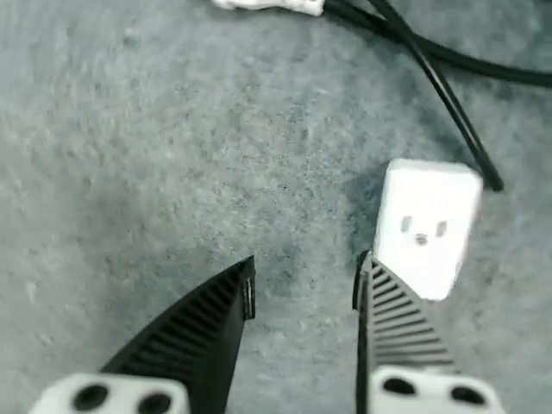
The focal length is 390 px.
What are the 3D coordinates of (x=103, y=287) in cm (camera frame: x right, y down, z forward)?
(-9.7, 4.5, 22.1)

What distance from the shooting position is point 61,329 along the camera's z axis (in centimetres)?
24.2

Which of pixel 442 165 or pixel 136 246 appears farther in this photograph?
pixel 136 246

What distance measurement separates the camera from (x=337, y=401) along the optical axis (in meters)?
0.200

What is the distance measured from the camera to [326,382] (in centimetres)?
19.8

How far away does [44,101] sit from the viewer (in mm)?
194

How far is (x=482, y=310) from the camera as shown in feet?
0.536

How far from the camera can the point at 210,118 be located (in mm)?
172

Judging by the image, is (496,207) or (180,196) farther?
(180,196)

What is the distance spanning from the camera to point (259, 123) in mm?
166

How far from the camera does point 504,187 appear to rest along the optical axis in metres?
0.146

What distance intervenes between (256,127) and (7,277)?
19.1cm

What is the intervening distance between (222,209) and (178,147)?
0.114ft

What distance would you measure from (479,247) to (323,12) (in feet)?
0.358

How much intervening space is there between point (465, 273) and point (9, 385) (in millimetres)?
306

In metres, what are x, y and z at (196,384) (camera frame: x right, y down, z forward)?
(-0.016, 0.036, 0.080)

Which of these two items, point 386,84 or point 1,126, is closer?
point 386,84
